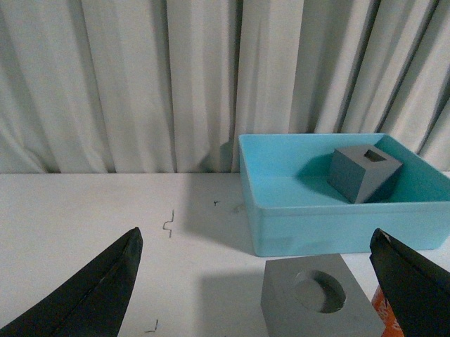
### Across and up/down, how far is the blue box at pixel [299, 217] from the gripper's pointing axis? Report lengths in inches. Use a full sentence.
Move the gripper 3.6 in to the right and 6.7 in down.

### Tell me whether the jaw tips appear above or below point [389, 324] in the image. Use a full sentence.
The jaw tips appear above point [389, 324] in the image.

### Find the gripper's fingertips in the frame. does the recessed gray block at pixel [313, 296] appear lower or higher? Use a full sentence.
The recessed gray block at pixel [313, 296] is lower in the frame.

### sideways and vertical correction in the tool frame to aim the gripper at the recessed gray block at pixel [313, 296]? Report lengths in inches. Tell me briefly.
You'd move 3.3 in to the right and 7.5 in down.

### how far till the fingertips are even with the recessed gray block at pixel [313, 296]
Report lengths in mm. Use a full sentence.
The forward offset of the recessed gray block at pixel [313, 296] from the gripper's fingertips along the gripper's axis is 111 mm.

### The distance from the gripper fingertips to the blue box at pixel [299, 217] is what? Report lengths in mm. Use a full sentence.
Measured from the fingertips, the blue box at pixel [299, 217] is 290 mm away.

